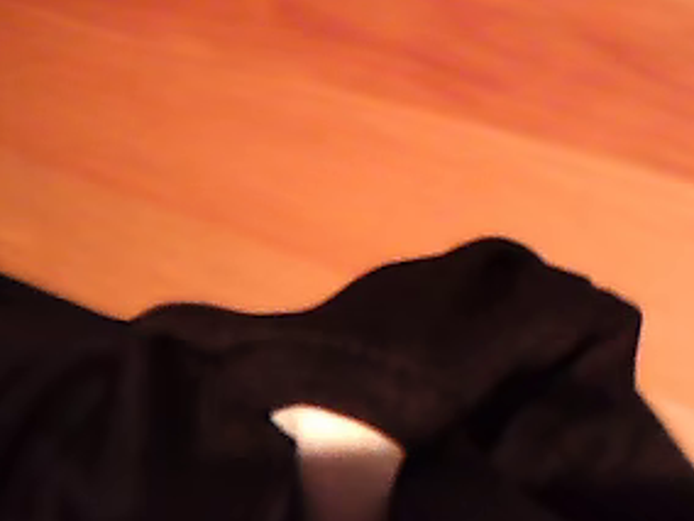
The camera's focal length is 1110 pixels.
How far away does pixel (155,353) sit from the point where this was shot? approximately 23.6 centimeters
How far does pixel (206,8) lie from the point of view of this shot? approximately 31.3 centimeters
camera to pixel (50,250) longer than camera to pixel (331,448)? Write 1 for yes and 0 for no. 1
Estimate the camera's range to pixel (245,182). approximately 27.3 centimeters
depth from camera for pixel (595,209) approximately 24.4 centimeters
